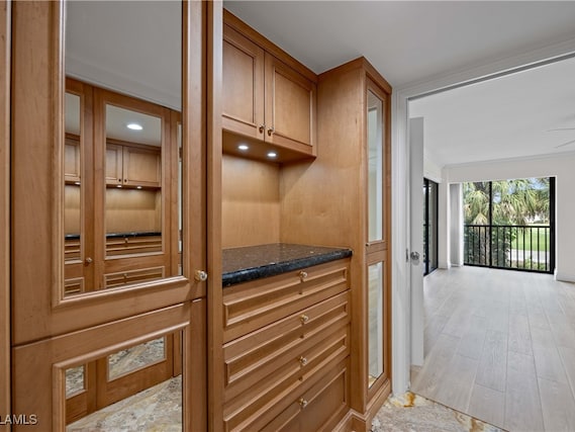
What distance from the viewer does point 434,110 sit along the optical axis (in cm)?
287

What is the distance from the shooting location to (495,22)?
1.31m

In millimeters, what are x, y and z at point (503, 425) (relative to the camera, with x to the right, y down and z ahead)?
(1309, 1266, 1593)

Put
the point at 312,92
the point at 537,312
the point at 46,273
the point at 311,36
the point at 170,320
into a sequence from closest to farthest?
the point at 46,273 → the point at 170,320 → the point at 311,36 → the point at 312,92 → the point at 537,312

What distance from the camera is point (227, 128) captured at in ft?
4.26

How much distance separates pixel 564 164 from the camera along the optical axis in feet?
15.9

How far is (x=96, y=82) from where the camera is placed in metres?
0.71

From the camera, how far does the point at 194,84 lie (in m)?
0.87

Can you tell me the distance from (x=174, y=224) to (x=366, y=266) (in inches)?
46.5

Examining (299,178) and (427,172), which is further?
(427,172)

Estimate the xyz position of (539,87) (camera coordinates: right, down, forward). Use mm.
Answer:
(2193, -1117, 2290)

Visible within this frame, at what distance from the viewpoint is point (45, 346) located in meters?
0.60

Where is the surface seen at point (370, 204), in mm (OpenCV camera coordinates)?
(553, -73, 1768)

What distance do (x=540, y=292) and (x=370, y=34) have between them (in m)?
4.94

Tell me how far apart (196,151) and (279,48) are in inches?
40.2

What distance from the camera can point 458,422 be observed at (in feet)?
5.33

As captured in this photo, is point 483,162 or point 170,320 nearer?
point 170,320

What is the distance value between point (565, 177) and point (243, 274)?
6.57 m

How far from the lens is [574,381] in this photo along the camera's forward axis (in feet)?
6.41

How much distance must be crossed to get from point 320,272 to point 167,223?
0.84 metres

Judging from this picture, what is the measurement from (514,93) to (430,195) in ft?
12.0

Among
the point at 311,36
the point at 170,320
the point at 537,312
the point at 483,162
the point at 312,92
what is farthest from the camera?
the point at 483,162
